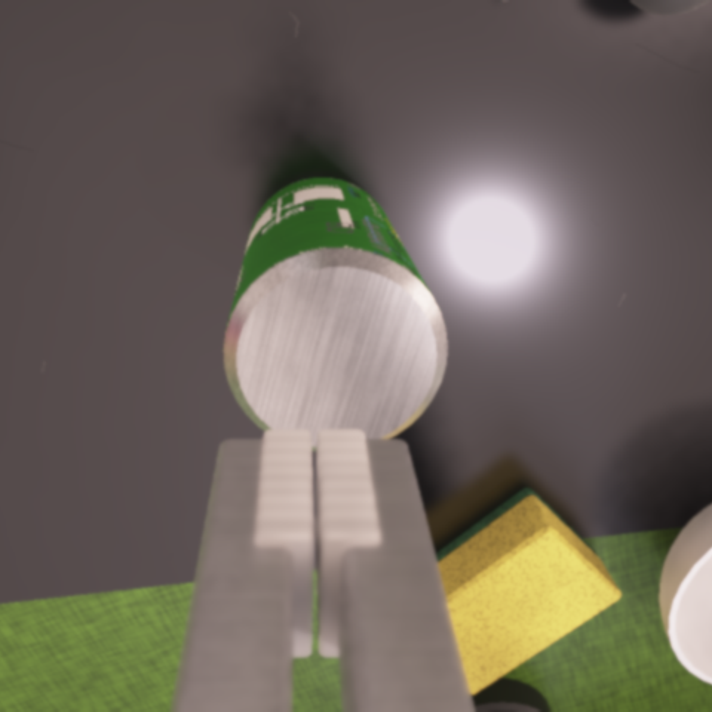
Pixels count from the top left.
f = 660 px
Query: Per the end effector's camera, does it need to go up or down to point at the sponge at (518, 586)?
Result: down
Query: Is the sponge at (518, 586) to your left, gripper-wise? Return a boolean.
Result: false
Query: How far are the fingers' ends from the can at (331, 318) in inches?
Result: 3.5 in
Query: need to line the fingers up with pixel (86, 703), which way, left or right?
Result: left
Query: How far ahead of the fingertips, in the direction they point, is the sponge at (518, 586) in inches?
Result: 6.6 in
